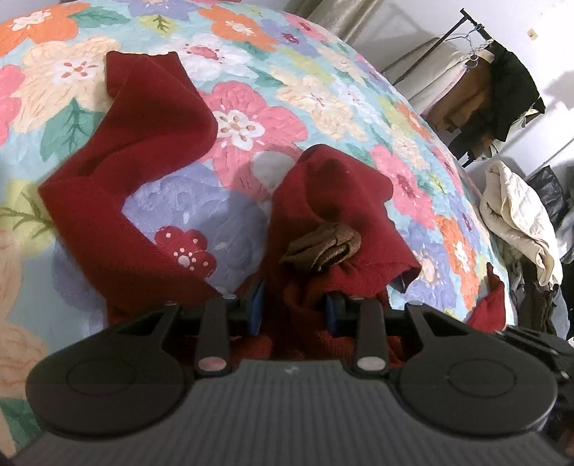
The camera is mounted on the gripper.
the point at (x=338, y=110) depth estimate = 0.394 metres.
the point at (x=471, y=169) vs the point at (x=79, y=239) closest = The point at (x=79, y=239).
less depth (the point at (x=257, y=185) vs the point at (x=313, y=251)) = The point at (x=313, y=251).
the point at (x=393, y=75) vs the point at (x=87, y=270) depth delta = 0.998 metres.
